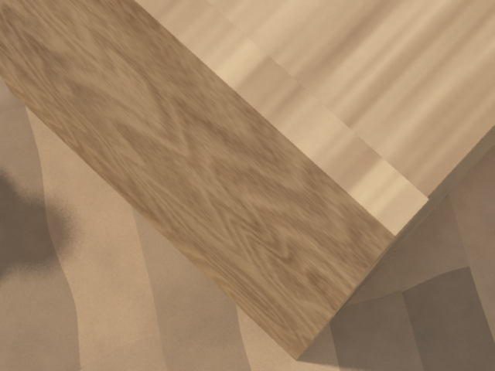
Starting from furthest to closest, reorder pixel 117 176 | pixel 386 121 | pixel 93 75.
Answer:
pixel 117 176, pixel 93 75, pixel 386 121

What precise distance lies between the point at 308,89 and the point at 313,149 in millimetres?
11

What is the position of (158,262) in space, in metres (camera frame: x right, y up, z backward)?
(-0.040, -0.035, -0.499)

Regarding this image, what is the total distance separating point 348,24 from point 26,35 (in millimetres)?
162

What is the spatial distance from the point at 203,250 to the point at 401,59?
0.236 m

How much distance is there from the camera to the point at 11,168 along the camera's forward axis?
0.508 meters

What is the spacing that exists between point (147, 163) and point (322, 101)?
16.5 centimetres

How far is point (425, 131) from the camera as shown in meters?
0.195

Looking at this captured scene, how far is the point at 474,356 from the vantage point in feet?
1.613

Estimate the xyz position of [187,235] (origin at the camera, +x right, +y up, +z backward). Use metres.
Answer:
(-0.023, -0.019, -0.427)

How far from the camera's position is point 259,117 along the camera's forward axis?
197 millimetres

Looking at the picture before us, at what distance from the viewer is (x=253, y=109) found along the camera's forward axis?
0.196 meters

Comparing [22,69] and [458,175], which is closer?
[22,69]

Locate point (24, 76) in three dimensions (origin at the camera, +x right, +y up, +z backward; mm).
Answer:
(-86, 42, -426)

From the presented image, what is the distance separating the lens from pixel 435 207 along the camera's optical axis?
1.639 ft

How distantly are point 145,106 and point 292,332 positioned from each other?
164 millimetres

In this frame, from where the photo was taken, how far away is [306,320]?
0.359 meters

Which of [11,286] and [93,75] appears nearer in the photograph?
[93,75]

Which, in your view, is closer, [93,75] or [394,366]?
[93,75]

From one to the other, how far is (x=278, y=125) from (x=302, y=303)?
0.491ft

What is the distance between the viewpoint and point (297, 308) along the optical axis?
1.158ft

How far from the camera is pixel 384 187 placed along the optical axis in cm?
19.2

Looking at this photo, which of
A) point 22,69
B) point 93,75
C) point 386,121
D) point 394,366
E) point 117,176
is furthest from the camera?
point 394,366
